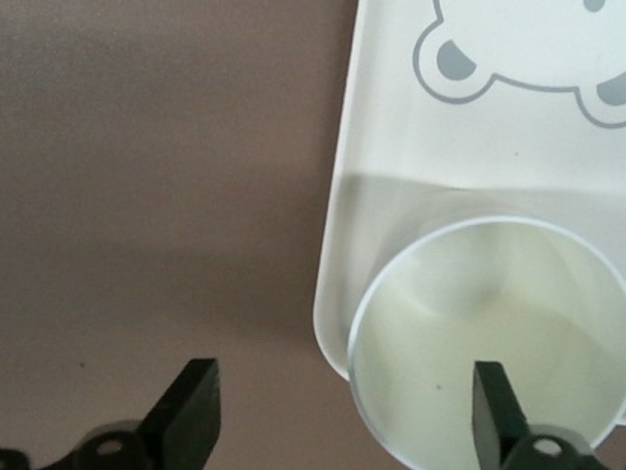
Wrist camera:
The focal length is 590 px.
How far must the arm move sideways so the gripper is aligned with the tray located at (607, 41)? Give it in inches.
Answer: 3.7 inches right, roughly.
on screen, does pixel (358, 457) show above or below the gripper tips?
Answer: In the image, pixel (358, 457) is below the gripper tips.
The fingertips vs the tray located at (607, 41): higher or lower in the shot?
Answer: In the shot, the fingertips appear lower than the tray located at (607, 41).
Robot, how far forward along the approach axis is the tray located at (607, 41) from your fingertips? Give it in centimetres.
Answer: That'd be 6.2 centimetres.
